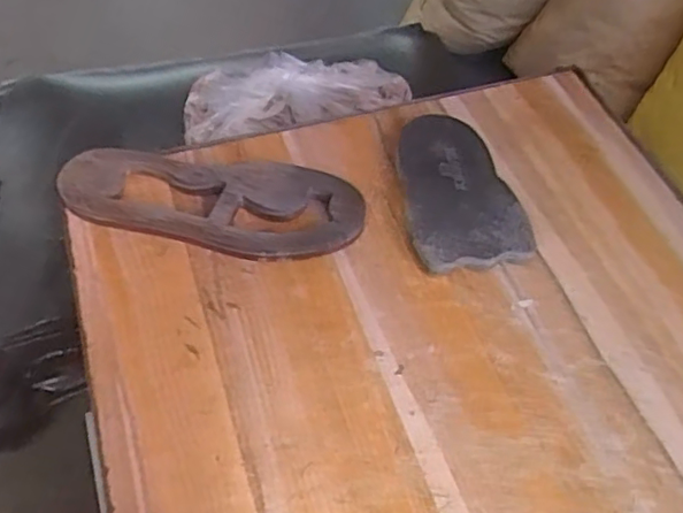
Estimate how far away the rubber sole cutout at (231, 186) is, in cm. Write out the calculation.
Opposite edges: (58, 191), (364, 217)
True span ≈ 29.7 cm
Span in pixels = √((364 − 58)² + (217 − 191)²) = 307 px
Focal length ≈ 670 px
Depth = focal length × true span / span in pixels = 670 × 29.7 / 307 = 64.8 cm
